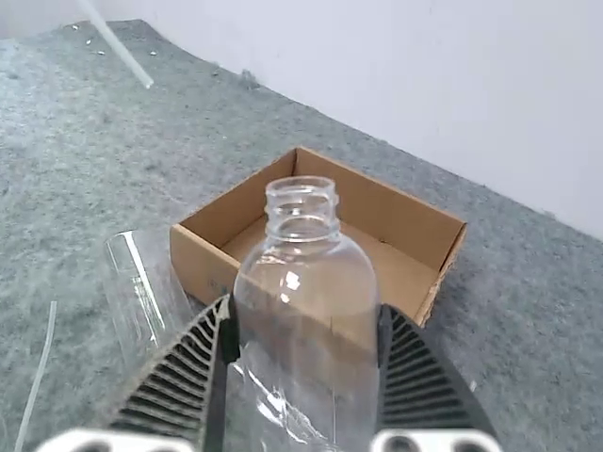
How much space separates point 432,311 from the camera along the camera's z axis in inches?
13.81

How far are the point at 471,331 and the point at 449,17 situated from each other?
0.323 m

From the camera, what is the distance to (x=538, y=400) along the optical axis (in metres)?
0.298

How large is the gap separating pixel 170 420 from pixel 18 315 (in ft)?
0.839

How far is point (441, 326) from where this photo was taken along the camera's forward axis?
336mm

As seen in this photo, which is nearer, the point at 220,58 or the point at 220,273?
the point at 220,273

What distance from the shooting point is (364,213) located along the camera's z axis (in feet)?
1.332

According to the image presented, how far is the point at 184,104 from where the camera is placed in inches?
22.35

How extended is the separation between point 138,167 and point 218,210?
0.512 feet

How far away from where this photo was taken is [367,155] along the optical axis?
54.0 centimetres

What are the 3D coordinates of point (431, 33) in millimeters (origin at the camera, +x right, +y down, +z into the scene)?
(133, -212, 466)

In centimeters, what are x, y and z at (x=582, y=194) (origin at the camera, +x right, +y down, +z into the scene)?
(29.5, -3.5, 46.1)

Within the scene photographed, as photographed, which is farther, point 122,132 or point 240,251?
point 122,132

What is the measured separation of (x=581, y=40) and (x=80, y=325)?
1.573 ft

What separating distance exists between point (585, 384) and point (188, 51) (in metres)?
0.715

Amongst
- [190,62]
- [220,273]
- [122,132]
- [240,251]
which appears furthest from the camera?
[190,62]

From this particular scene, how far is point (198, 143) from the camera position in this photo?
499 millimetres

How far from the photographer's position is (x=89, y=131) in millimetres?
478

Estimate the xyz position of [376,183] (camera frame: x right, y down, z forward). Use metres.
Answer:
(0.060, -0.040, 0.383)

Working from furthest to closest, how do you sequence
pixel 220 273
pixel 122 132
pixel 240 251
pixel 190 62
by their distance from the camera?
pixel 190 62
pixel 122 132
pixel 240 251
pixel 220 273

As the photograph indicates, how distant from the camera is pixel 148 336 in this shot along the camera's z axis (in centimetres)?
26.9

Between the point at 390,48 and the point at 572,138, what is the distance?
0.725 ft

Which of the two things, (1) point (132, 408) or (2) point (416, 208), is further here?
(2) point (416, 208)
